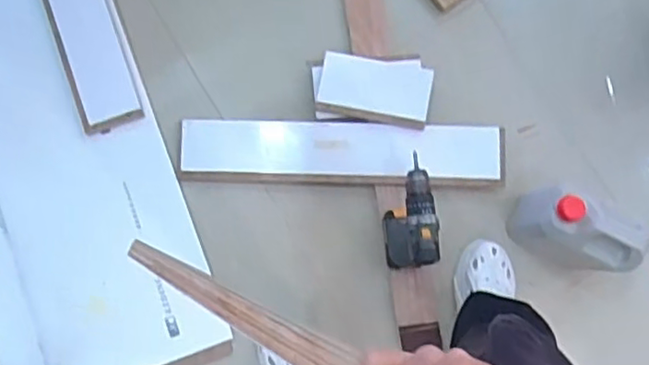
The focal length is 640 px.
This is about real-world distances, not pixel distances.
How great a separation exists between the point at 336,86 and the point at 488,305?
49.6cm

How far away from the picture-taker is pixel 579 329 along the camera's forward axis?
50.02 inches

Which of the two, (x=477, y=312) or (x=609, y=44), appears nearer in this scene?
(x=477, y=312)

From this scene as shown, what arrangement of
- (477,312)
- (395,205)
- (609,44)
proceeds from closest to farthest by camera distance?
(477,312) → (395,205) → (609,44)

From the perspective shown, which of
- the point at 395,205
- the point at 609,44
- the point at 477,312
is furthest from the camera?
the point at 609,44

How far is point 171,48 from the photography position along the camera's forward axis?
1.278 metres

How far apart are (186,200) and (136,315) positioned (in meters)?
0.238

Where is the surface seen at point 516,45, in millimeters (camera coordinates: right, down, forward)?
(426, -303, 1411)

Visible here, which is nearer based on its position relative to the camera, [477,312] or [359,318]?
[477,312]

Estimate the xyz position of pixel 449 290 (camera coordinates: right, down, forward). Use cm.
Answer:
(24.5, 21.2, 124.7)

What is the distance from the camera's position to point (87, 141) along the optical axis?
4.051 feet

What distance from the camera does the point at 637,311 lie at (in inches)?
50.13

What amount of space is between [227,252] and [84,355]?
1.072 ft

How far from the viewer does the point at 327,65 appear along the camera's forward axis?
1.239 m

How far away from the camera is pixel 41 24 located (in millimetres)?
1234

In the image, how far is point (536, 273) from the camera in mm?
1281

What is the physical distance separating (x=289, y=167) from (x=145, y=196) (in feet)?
0.947

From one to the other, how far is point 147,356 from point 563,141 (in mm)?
962

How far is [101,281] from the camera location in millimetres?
1211

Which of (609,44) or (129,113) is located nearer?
(129,113)

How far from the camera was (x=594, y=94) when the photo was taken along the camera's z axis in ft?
4.796

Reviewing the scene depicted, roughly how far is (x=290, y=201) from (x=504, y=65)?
531 millimetres

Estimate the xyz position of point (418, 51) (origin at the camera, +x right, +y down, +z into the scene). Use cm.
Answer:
(19.8, -27.7, 134.6)
